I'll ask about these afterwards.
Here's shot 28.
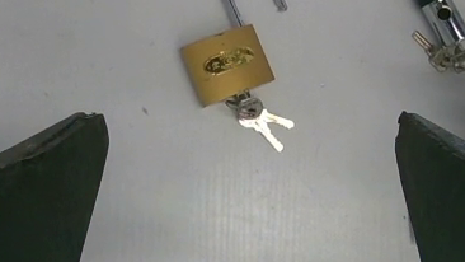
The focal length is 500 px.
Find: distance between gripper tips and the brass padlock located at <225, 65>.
About 202 millimetres

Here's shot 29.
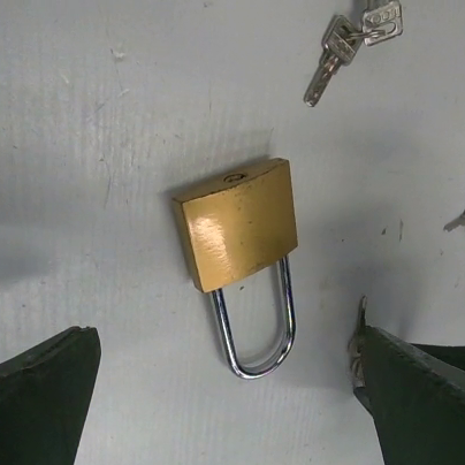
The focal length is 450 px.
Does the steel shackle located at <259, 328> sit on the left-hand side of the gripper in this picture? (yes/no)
No

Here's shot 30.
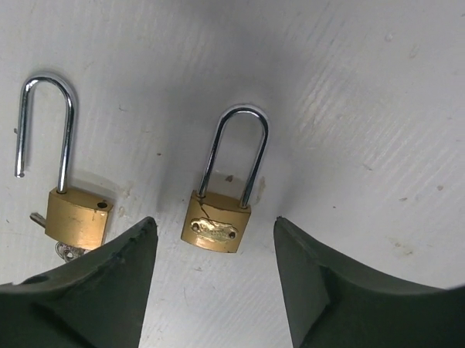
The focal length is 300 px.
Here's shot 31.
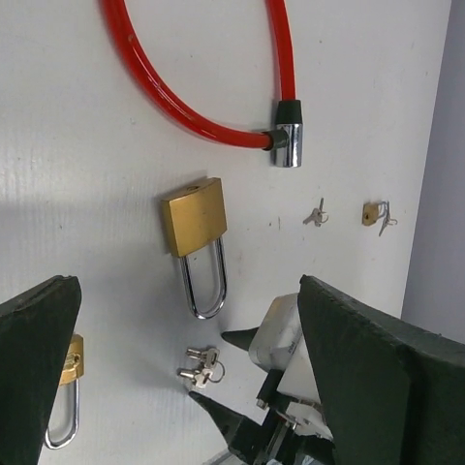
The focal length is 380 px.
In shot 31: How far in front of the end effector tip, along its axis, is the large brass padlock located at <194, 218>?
About 107 millimetres

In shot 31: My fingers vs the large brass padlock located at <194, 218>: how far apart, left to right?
Right 5 millimetres

